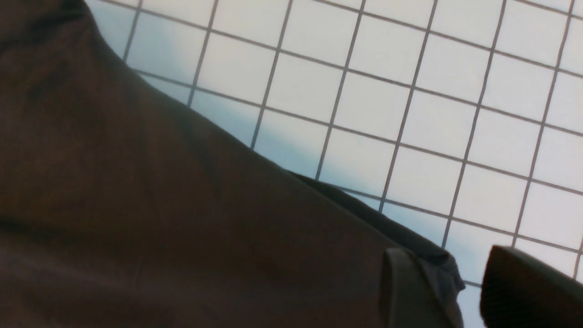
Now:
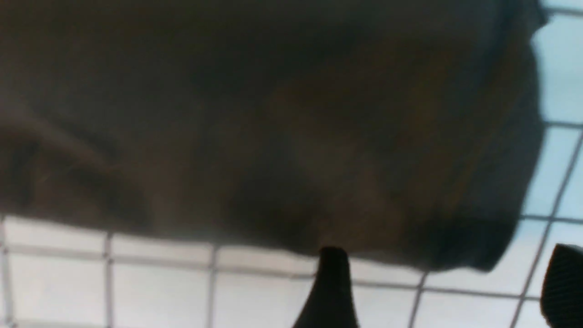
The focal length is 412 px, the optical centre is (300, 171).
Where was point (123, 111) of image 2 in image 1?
[237, 297]
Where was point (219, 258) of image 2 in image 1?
out of view
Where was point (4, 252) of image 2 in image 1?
out of view
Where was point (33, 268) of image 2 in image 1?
out of view
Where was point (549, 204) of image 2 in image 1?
out of view
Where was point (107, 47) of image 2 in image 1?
[240, 260]
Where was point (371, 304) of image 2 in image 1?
out of view
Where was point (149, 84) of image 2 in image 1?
[257, 284]
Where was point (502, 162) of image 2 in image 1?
out of view
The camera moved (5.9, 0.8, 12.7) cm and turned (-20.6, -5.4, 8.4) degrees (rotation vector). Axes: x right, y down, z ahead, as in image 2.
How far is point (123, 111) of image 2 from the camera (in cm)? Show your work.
Match in image 1: (237, 297)
Lens distortion: small
Corrected for the turn = (237, 297) rotated by (20.6, 5.4, -8.4) degrees = (286, 150)
Parallax in x = 286 - 123 = 163 px
Pixels from centre = 286 - 300 = -14 px
Depth = (focal length * move right - pixels from centre * move ahead) / parallax = (412 * 5.9 - (-14) * 12.7) / 163 = (2430.8 - (-177.8)) / 163 = 2608.6 / 163 = 16.0 cm
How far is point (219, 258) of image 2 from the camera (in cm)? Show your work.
Match in image 1: out of view, so can't triangulate
Depth: about 18.6 cm
